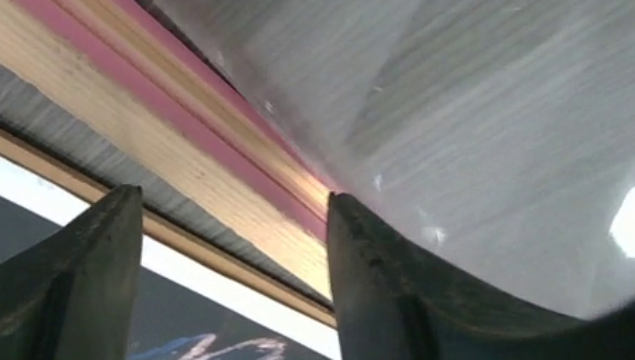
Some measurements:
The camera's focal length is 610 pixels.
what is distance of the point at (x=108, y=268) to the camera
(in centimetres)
10.6 centimetres

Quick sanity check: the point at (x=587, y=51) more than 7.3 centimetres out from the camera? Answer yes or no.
Yes

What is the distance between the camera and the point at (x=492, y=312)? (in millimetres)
78 millimetres

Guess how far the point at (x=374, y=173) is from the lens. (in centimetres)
17.4 centimetres

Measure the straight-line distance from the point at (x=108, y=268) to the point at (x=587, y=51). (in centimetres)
11.5 centimetres

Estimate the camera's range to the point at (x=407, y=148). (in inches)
6.6 inches

